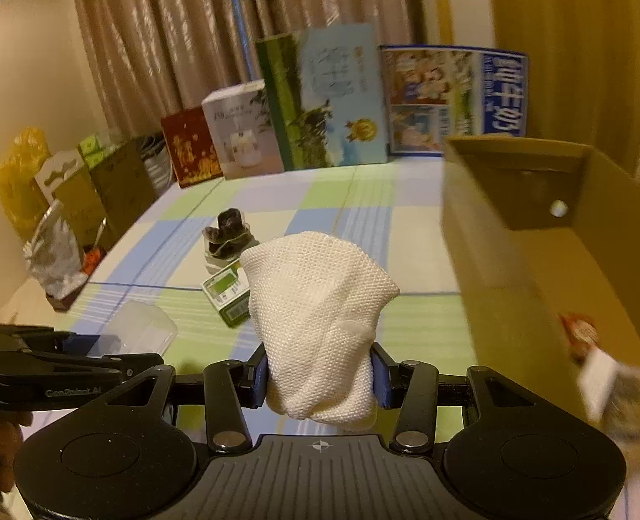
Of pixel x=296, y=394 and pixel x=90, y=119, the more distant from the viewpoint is pixel x=90, y=119.
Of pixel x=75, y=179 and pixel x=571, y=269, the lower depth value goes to pixel x=571, y=269.
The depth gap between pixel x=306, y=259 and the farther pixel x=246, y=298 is 191 millimetres.
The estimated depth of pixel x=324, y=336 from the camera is 110 millimetres.
